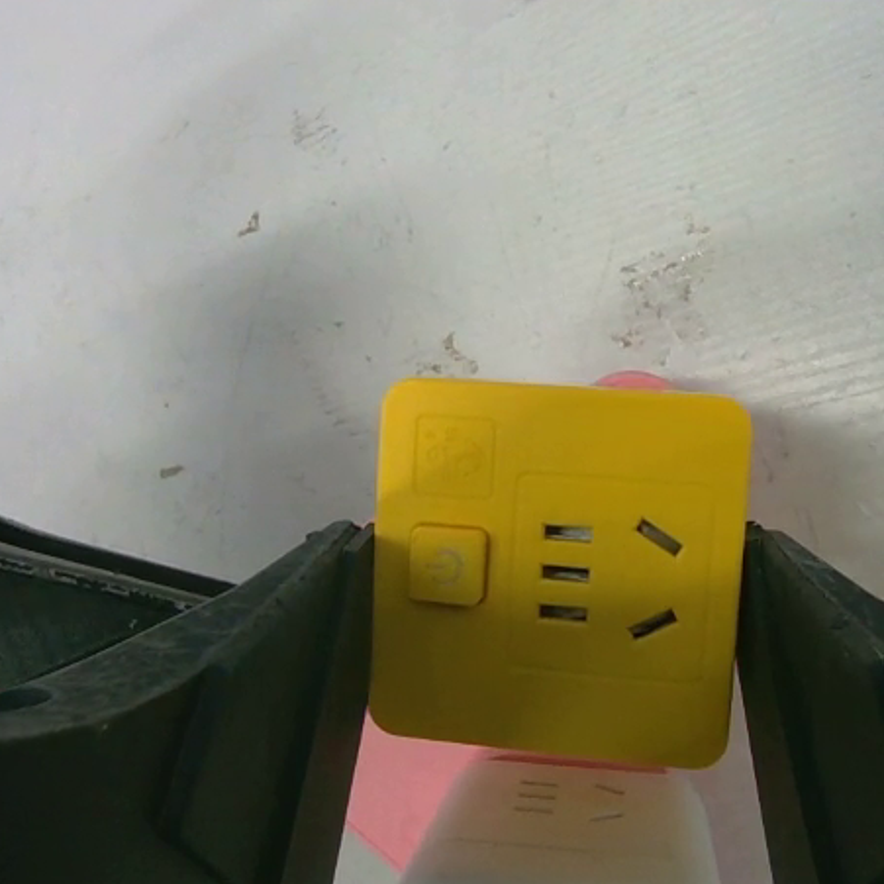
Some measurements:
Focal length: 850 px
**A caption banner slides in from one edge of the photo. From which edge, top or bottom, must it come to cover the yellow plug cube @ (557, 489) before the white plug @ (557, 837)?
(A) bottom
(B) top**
(B)

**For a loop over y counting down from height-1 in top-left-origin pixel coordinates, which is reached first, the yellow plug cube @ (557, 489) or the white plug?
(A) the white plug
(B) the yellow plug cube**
(A)

